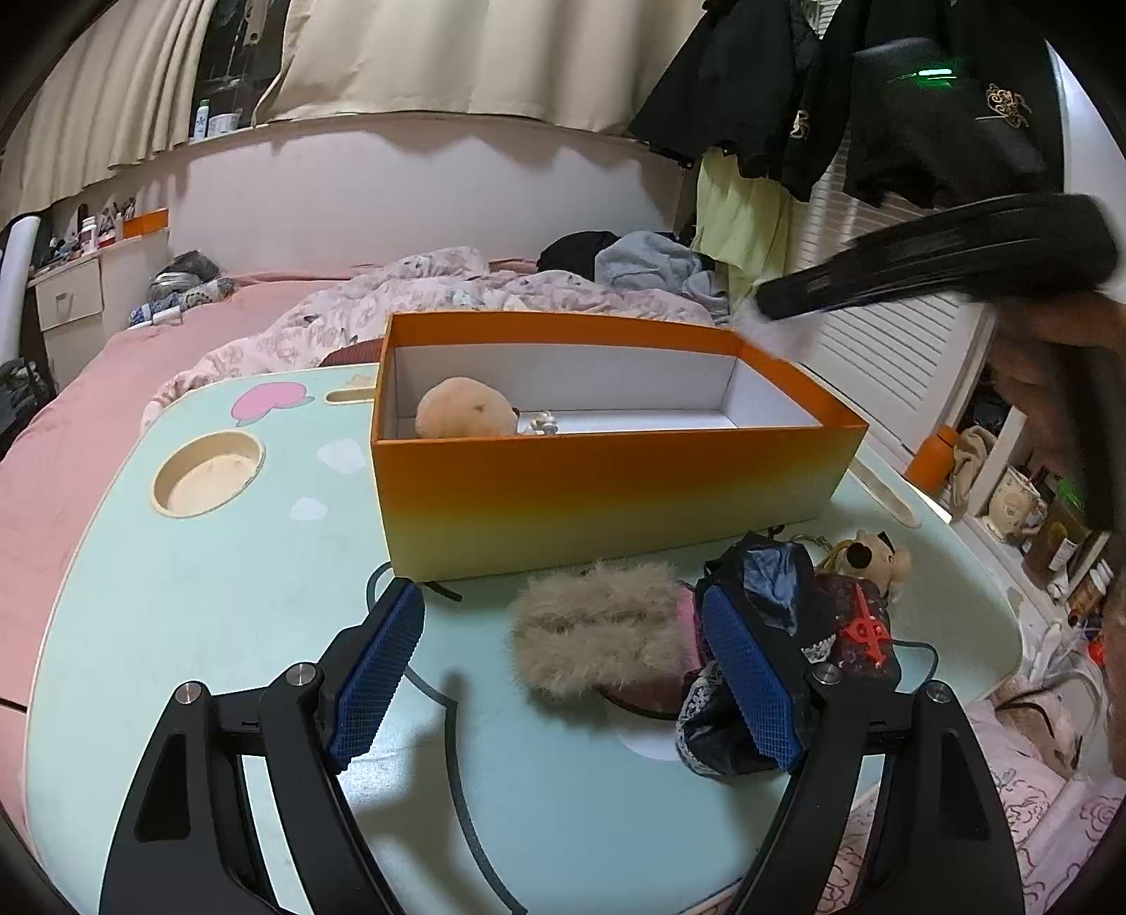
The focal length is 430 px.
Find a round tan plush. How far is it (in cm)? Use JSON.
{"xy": [465, 417], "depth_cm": 20.5}
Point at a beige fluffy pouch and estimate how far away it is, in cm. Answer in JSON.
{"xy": [599, 630], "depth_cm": 12.4}
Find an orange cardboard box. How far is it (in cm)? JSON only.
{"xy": [613, 451], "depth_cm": 14.0}
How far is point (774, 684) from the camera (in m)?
0.067
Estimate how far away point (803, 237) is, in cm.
80.9
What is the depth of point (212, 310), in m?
0.831
